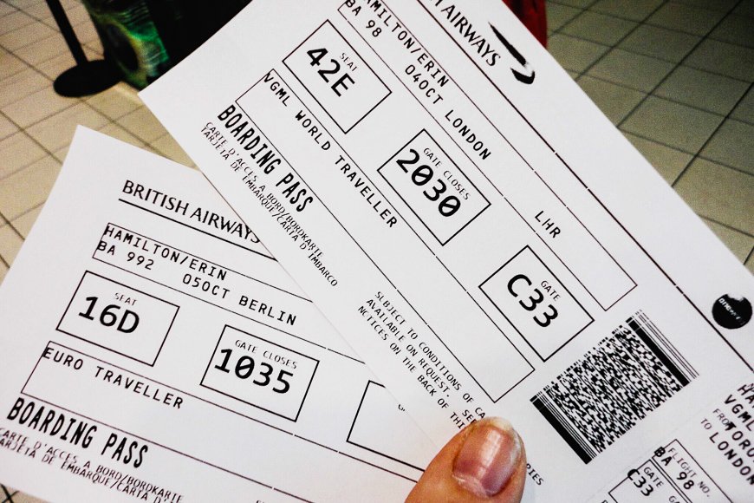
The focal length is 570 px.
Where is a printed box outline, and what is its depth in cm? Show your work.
Position in the image: (105, 347)
Edges: (68, 303), (169, 333)
Size in pixels = √((169 - 68)² + (333 - 303)²) = 105 px
Actual size ≈ 2.5 cm
Depth = focal length · actual size / size in pixels = 570 · 2.5 / 105 = 13.6 cm
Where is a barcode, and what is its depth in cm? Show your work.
Position in the image: (613, 386)
Edges: (555, 429), (670, 342)
Size in pixels = √((670 - 555)² + (429 - 342)²) = 144 px
Actual size ≈ 3.2 cm
Depth = focal length · actual size / size in pixels = 570 · 3.2 / 144 = 12.7 cm
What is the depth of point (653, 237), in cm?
12.6
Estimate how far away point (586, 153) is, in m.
0.127
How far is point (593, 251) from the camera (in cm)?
12.7
